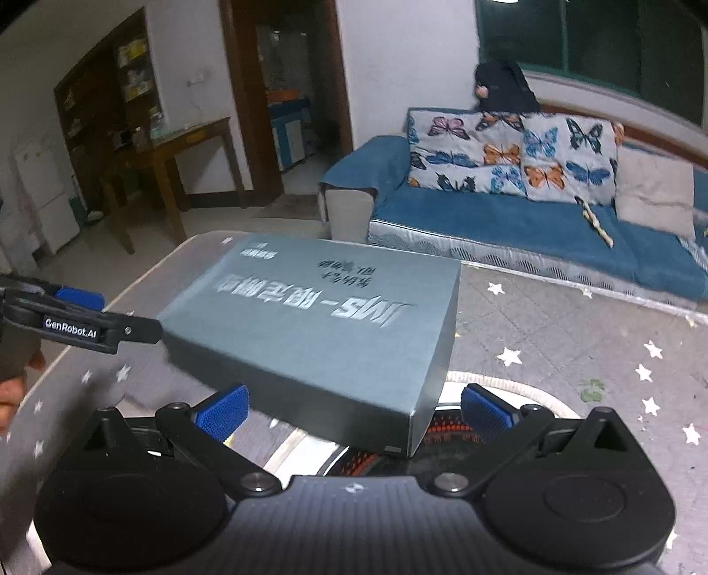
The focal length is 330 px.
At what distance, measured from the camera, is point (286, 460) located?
250 mm

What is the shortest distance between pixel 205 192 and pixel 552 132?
100.50 inches

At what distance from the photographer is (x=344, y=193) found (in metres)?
1.20

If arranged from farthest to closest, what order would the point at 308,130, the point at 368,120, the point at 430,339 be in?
1. the point at 308,130
2. the point at 368,120
3. the point at 430,339

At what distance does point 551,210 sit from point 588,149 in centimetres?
44.2

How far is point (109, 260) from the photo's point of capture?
7.057ft

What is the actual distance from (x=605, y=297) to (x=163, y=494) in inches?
19.19

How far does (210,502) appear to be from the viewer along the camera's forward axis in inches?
1.82

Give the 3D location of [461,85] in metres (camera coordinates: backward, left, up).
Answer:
(-1.424, -0.580, 1.188)

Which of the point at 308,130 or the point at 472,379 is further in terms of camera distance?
the point at 308,130

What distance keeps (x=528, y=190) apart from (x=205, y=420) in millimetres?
1625

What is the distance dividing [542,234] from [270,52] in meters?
3.33

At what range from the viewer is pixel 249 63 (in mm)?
1761

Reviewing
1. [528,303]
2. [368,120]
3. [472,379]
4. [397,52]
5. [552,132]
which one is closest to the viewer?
[472,379]

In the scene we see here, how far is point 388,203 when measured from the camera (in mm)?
1337

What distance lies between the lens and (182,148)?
5.566 feet

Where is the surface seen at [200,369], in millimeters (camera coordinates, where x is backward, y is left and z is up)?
(-301, 154, -64)

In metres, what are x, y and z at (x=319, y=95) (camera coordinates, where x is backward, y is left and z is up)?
(-3.174, 0.390, 2.372)

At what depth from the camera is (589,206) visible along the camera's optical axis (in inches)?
49.63

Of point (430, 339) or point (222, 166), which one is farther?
point (222, 166)

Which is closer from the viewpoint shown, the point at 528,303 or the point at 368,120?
the point at 528,303

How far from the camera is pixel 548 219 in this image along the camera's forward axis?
1.18m

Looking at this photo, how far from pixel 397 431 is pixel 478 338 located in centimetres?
16.2
